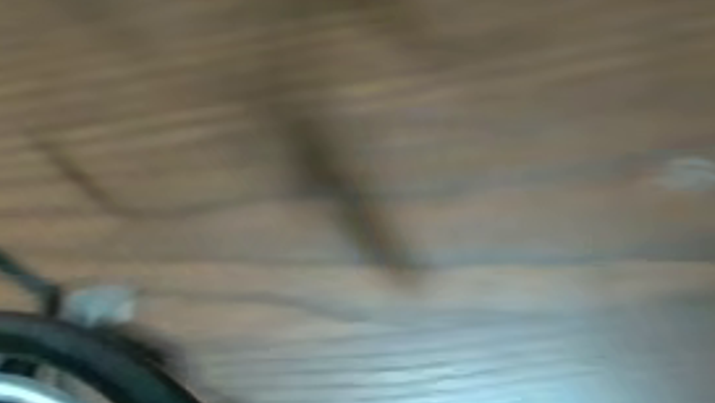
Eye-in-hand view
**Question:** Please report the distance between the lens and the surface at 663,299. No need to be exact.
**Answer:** around 0.28 meters

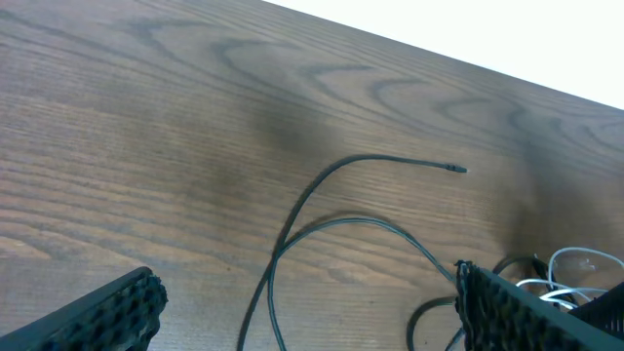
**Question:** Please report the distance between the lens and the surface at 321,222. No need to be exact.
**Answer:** around 0.34 meters

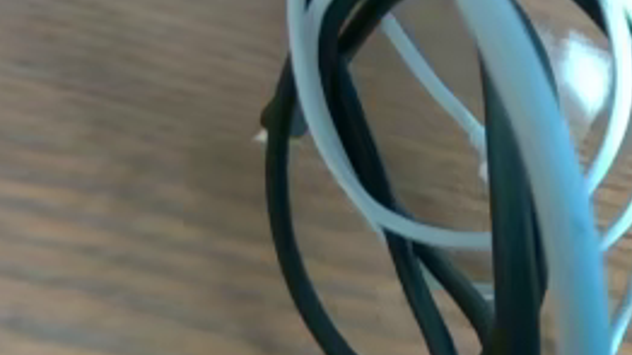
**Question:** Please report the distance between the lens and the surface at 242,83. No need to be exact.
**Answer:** around 0.30 meters

